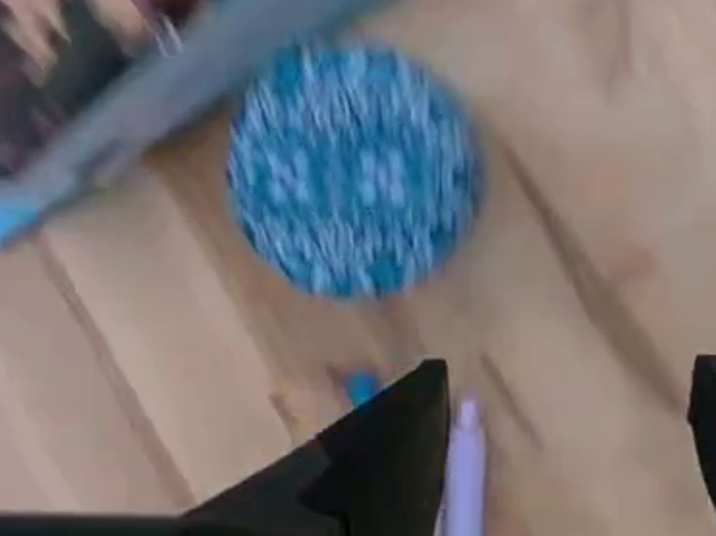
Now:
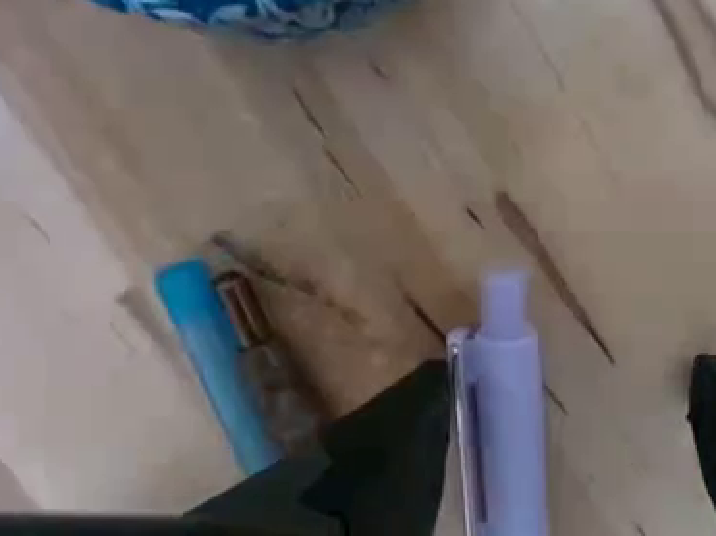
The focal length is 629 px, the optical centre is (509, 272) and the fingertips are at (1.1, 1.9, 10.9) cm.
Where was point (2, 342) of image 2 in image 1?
[202, 416]
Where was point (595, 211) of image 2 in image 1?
[532, 363]
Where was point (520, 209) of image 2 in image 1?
[492, 362]
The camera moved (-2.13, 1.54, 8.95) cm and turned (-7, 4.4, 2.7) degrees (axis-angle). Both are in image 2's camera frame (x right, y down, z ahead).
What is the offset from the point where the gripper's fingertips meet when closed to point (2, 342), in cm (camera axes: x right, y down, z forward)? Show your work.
Same point in image 1: (202, 416)
Lens distortion: small
Corrected for the turn = (202, 416) rotated by (7, -4.4, -2.7) degrees = (153, 357)
Disparity in x = 153 - 2 = 151 px
Pixels from centre = 153 - 509 = -356 px
Depth = (focal length * move right - pixels from centre * move ahead) / disparity = (629 * (-2.13) - (-356) * 8.95) / 151 = (-1339.77 - (-3186.2)) / 151 = 1846.43 / 151 = 12.2 cm
Right of the camera: about -10.0 cm
Down from the camera: about 1.4 cm
Offset = (right, down, depth) - fingertips = (-10.0, 1.4, 12.2) - (1.1, 1.9, 10.9) = (-11.1, -0.5, 1.3) cm
Would closing now pinch that exact spot? no
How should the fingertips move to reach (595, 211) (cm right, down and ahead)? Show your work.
Same point in image 1: (532, 363)
Lens distortion: small
Corrected for the turn = (532, 363) rotated by (7, -4.4, -2.7) degrees = (486, 285)
Disparity in x = 486 - 595 = -109 px
Pixels from centre = 486 - 509 = -23 px
Depth = (focal length * move right - pixels from centre * move ahead) / disparity = (629 * (-2.13) - (-23) * 8.95) / (-109) = (-1339.77 - (-205.85)) / (-109) = -1133.92 / (-109) = 10.4 cm
Right of the camera = (x - centre x) * depth / focal length = (595 - 509) * 10.4 / 629 = 1.4 cm
Down from the camera = (y - centre y) * depth / focal length = (211 - 272) * 10.4 / 629 = -1.0 cm
Offset = (right, down, depth) - fingertips = (1.4, -1.0, 10.4) - (1.1, 1.9, 10.9) = (0.3, -2.9, -0.5) cm
Would closing now pinch that exact spot? no
